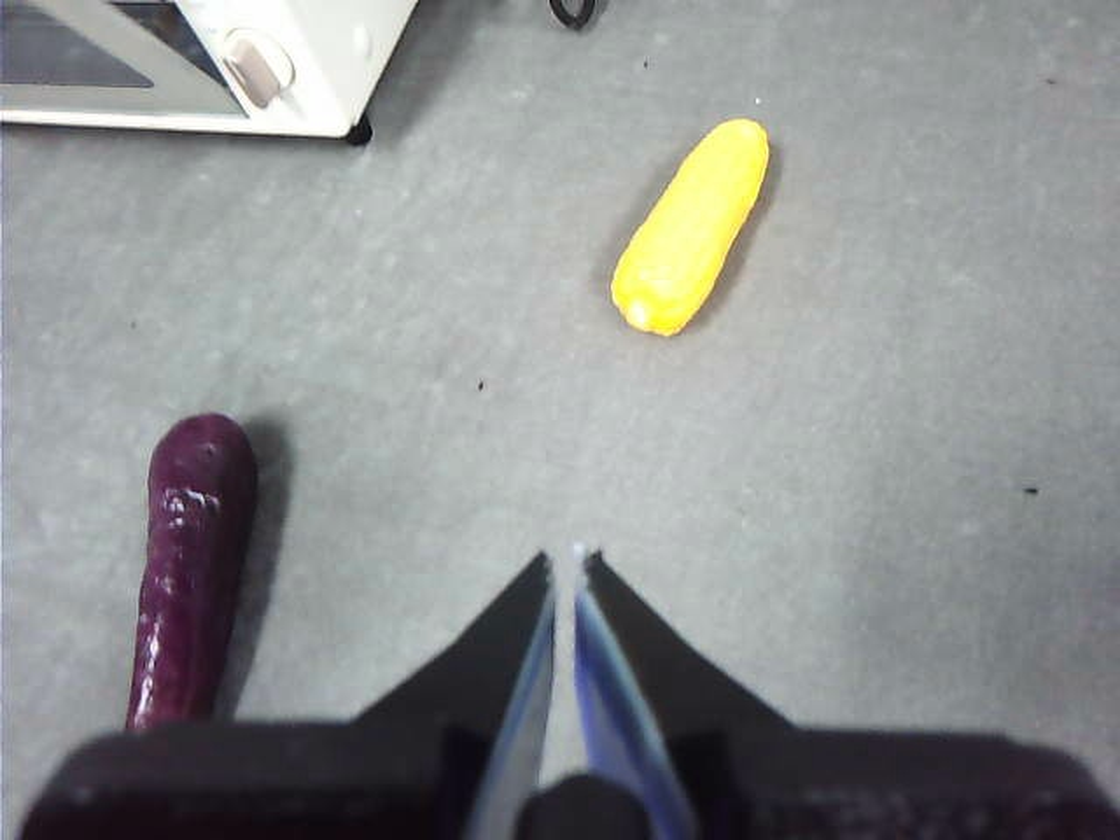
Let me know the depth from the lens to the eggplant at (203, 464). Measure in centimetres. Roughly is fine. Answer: 35
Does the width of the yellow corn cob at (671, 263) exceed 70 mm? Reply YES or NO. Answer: NO
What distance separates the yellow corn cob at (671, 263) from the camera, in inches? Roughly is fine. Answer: 14
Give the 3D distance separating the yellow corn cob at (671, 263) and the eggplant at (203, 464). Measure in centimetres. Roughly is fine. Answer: 22
